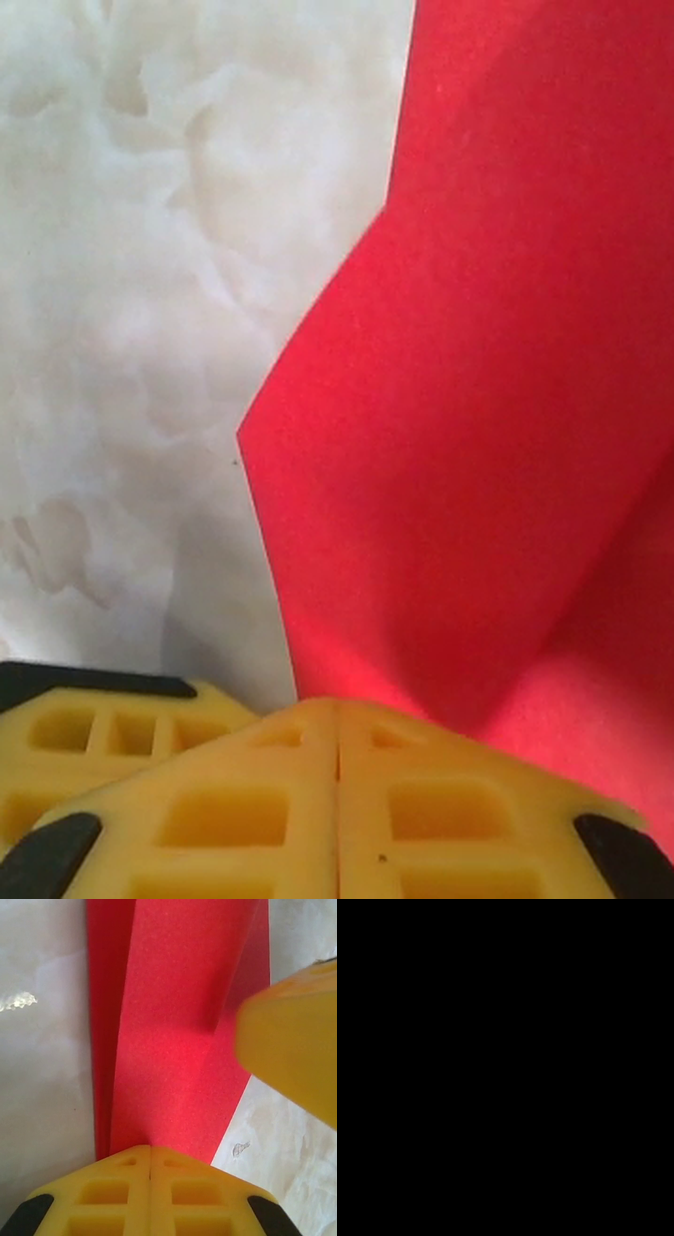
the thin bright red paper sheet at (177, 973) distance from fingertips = 6 cm.
